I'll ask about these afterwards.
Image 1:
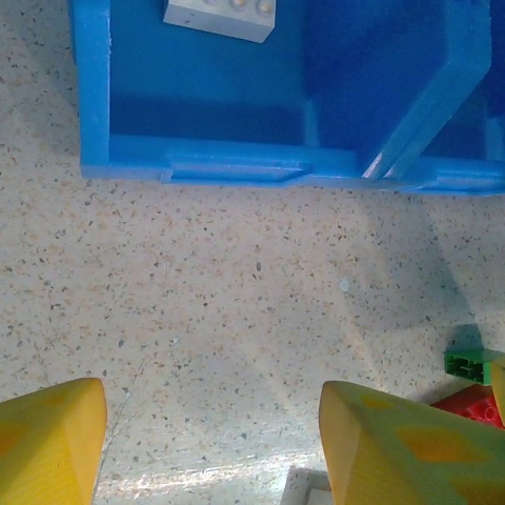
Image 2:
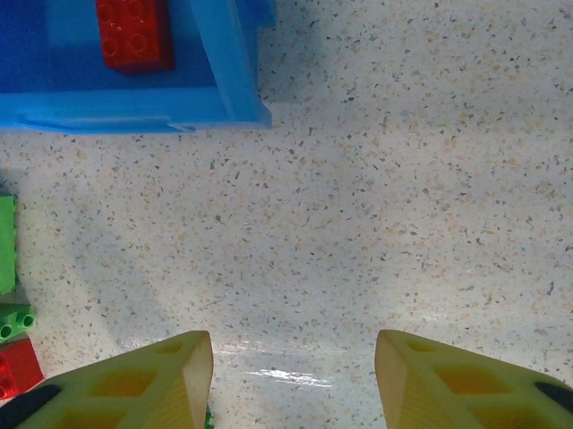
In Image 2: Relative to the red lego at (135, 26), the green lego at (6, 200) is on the left in the image.
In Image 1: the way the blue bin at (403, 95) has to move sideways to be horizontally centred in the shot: left.
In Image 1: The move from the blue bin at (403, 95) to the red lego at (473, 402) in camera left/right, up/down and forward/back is 9 cm right, 18 cm down and 9 cm forward.
